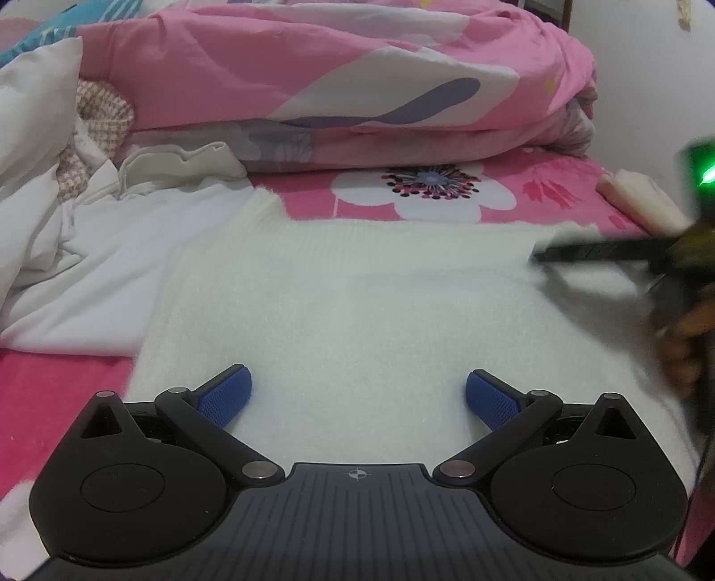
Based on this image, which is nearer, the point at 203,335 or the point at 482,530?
the point at 482,530

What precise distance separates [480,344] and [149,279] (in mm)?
205

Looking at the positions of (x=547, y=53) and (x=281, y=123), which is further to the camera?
(x=547, y=53)

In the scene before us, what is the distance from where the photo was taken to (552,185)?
0.47 m

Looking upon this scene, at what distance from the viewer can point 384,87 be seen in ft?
0.98

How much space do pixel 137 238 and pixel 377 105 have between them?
26.8 cm

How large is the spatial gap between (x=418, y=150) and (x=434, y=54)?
0.448 feet

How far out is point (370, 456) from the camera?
11.2 centimetres

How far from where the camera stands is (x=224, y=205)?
29.3 centimetres

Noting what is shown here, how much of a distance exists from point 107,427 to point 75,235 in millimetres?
246

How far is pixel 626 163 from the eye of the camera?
113.2cm

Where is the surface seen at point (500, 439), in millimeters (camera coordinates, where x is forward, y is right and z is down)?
(71, 34, 34)

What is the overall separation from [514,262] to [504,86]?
0.27 meters

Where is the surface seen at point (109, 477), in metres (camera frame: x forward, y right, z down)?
(0.047, -0.051, 0.037)

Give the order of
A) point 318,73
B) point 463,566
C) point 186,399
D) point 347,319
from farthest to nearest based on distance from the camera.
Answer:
point 318,73
point 347,319
point 186,399
point 463,566

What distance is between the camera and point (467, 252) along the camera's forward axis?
0.24m

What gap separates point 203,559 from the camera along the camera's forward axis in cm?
3.6

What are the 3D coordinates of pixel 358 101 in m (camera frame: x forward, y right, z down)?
(0.307, 0.001, -0.203)

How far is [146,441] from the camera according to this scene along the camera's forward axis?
0.06 metres

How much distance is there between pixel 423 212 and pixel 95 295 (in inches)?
12.12

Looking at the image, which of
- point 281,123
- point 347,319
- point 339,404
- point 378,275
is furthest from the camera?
point 281,123

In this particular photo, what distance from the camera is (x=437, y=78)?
0.987 ft

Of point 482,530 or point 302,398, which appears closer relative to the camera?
point 482,530
